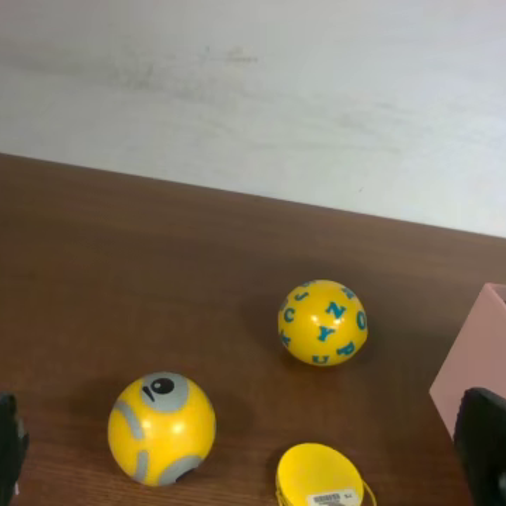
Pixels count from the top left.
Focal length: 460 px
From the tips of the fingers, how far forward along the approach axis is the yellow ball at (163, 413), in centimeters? ~9.8 centimetres
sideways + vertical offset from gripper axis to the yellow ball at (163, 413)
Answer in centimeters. 4.0 centimetres to the left, 10.0 centimetres down
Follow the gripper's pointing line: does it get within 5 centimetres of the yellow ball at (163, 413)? no
